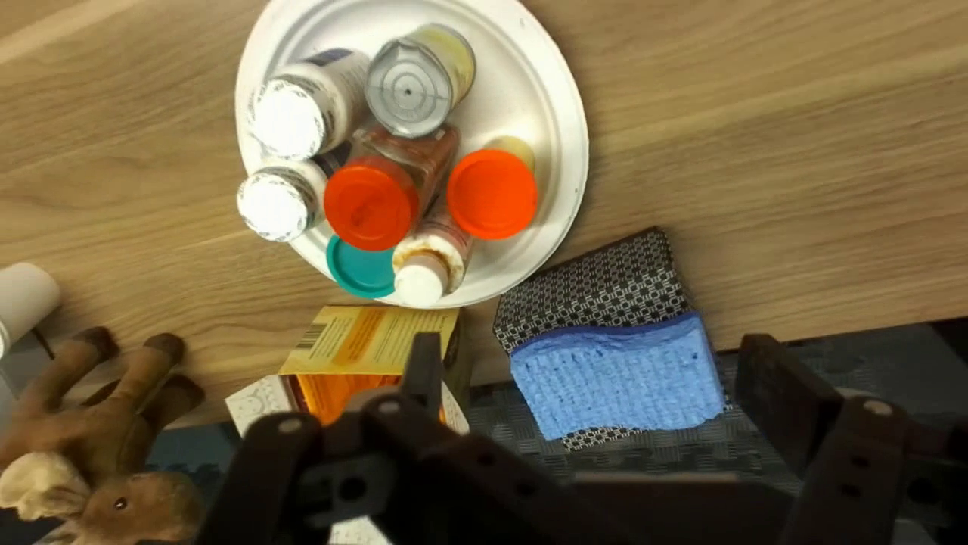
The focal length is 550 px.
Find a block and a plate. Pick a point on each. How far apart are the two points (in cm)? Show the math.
Block: pixel (596, 289), depth ≈ 32.1 cm
Plate: pixel (522, 98), depth ≈ 32.5 cm
Difference across the image ≈ 12.0 cm
Depth difference = 32.5 − 32.1 = 0.4 cm
Distance = √(difference across the image² + depth difference²) = √(12.0² + 0.4²) = 12.0 cm
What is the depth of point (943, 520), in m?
0.11
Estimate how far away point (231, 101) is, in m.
0.36
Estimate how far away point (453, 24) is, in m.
0.31
